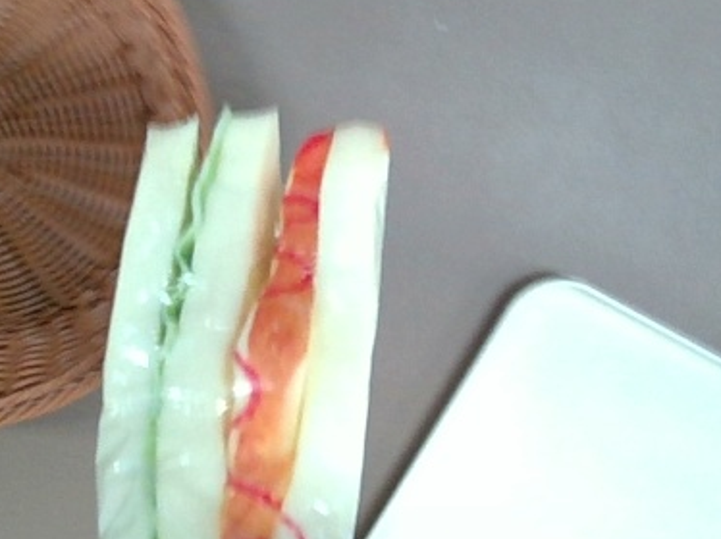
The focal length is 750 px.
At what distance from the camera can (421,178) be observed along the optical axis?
0.422 meters

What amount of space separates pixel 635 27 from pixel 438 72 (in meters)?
0.109

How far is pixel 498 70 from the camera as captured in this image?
1.345 ft

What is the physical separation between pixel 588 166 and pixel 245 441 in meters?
0.355

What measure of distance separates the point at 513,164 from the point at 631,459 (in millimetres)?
199

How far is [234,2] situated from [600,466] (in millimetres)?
349

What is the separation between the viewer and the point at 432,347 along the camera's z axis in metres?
0.447

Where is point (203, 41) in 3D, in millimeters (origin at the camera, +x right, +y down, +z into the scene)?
(-84, -122, 395)

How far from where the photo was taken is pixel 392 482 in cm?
46.7

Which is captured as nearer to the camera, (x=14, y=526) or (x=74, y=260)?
(x=74, y=260)

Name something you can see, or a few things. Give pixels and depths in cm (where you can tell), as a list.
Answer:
- clear-wrapped triangular sandwich [243, 428]
- tray [671, 530]: 48.2 cm

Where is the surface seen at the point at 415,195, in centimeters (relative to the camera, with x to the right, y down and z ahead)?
(3.1, -4.2, 42.4)

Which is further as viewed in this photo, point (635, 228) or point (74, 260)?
point (635, 228)

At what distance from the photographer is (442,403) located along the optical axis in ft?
1.498

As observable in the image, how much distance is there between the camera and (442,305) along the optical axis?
1.448 feet

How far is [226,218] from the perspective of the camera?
128 millimetres

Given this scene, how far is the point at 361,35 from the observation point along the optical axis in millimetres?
401

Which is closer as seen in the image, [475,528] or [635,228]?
[635,228]
